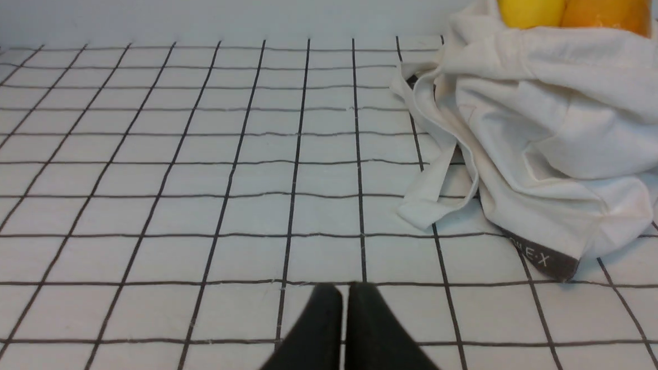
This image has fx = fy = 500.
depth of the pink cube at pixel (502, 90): Not in this picture
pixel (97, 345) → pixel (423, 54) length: 39.0 cm
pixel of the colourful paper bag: Can't see any colourful paper bag
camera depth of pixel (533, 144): 31.4 cm
